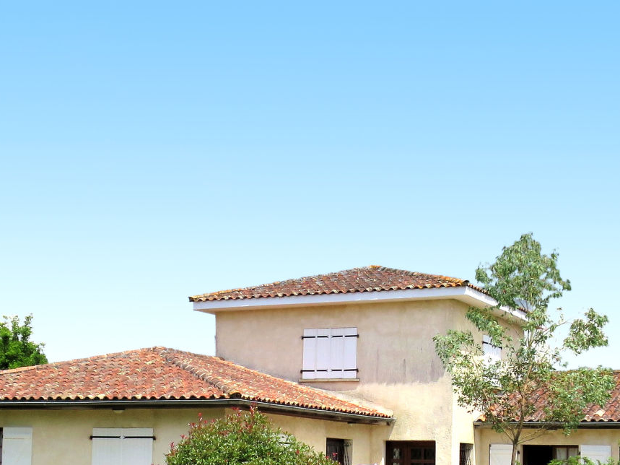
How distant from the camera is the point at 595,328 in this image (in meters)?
14.7

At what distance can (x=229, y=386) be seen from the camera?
19969 millimetres

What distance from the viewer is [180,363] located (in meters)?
22.8

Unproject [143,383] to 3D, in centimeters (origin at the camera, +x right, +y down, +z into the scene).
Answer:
(-335, 304, 2088)

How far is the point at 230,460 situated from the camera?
16.7 metres

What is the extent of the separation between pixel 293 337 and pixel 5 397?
25.4 feet

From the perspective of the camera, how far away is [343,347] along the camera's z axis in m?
25.3

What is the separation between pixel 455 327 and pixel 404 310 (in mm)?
1254

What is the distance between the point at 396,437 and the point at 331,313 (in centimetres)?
343

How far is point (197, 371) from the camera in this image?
2189 centimetres

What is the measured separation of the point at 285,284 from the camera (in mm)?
26907

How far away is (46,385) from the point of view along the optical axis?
21384mm

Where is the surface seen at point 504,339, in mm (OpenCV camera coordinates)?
(2797, 1552, 14970)

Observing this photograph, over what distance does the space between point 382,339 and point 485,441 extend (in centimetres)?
389

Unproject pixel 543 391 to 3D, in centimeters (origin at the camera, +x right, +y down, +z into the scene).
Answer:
(339, 231, 1495)

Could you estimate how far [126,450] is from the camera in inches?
800
